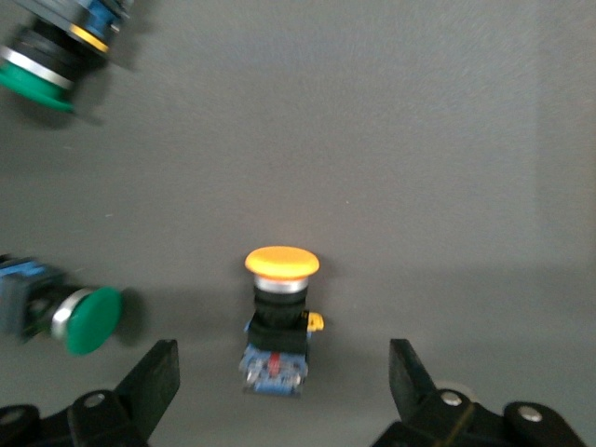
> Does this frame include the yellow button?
yes
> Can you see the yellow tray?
no
